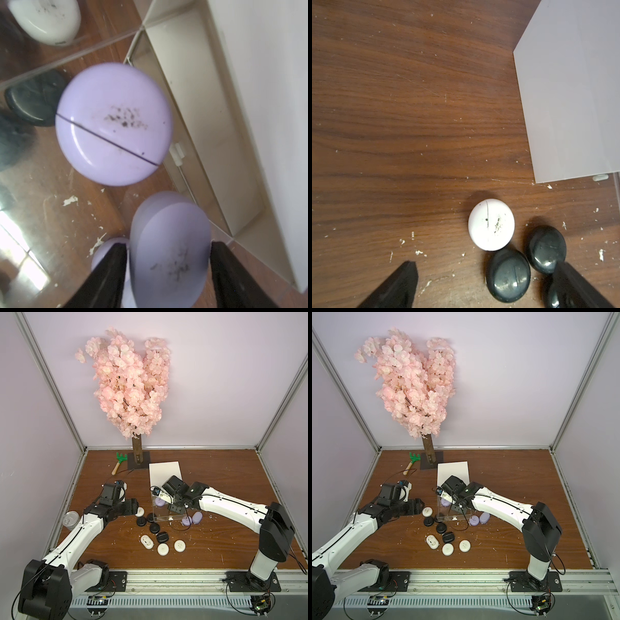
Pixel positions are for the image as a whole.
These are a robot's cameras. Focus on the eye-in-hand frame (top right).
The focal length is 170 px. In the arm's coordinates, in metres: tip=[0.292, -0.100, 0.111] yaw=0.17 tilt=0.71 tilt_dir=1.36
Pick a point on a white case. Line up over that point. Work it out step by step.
White case: at (491, 224)
Spot straight below the gripper: (456, 231)
Gap right in the image: about 0.031 m
Gap up in the image: about 0.008 m
Image right, in the arm's axes = (cos(yaw), sin(yaw)) = (cos(0.17), sin(0.17)) = (0.986, 0.169)
Image up, in the arm's axes = (-sin(yaw), cos(yaw)) = (-0.169, 0.986)
Move = gap right * image right + gap up * image up = 0.031 * (0.986, 0.169) + 0.008 * (-0.169, 0.986) = (0.029, 0.013) m
Goal = tip + move = (0.292, -0.100) + (0.029, 0.013) = (0.321, -0.087) m
Distance to move = sqrt(0.029^2 + 0.013^2) = 0.032 m
Already lined up (within 0.02 m)? 0.032 >= 0.02, so no
